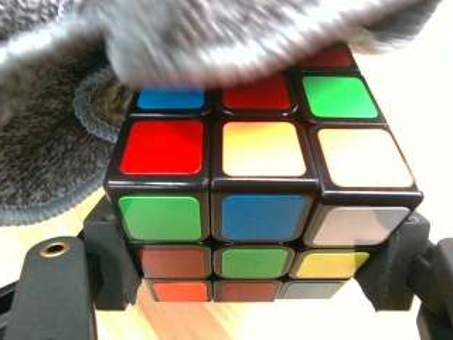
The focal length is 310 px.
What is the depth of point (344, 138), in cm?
6.4
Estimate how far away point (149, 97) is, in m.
0.071
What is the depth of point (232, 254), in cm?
7.4
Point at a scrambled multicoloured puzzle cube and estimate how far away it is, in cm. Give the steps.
Pixel: (261, 187)
Opposite edges: (120, 218), (401, 155)
Size in pixels = √((401 − 120)² + (218 − 155)²) = 288 px
Actual size ≈ 5.8 cm
Depth = focal length × actual size / size in pixels = 310 × 5.8 / 288 = 6.2 cm
